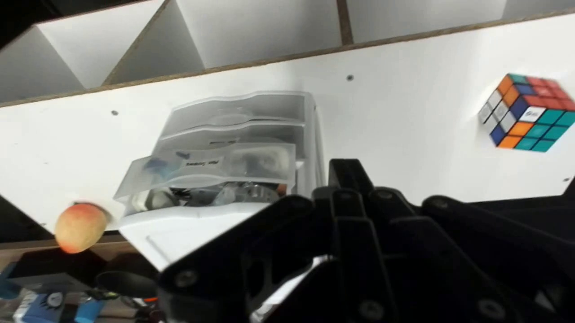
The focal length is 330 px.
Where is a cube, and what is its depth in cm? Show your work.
Pixel: (526, 115)
Opposite edges: (523, 150), (530, 76)
Apparent size = √((530 − 523)² + (150 − 76)²) = 74 px
Real size ≈ 7.9 cm
Depth = focal length × real size ÷ apparent size = 330 × 7.9 ÷ 74 = 35.2 cm
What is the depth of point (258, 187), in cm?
28.9
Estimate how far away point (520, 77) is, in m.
0.355
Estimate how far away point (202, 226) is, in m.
0.295
